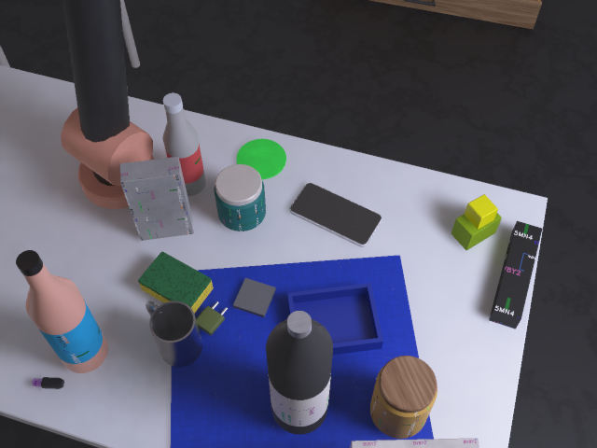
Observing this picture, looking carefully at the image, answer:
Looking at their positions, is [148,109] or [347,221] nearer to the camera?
[347,221]

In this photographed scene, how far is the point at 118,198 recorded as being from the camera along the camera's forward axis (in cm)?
133.3

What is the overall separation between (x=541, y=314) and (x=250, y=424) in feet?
3.484

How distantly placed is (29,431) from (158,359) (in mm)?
749

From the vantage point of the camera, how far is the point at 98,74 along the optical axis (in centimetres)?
114.4

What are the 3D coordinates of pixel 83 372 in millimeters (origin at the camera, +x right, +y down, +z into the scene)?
(-348, 241, 1186)

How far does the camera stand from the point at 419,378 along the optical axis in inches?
41.11

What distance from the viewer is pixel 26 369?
3.910 feet

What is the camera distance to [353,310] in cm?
124.1

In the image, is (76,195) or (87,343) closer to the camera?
(87,343)

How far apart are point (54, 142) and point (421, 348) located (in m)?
0.812

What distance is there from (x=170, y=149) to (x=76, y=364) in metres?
0.389

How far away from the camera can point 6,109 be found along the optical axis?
149.4cm

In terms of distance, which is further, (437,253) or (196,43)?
(196,43)

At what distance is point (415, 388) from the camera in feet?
3.399

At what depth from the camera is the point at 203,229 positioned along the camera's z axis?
133.7cm

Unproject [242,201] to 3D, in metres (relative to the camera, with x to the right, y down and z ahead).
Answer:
(-0.097, -0.039, 1.255)
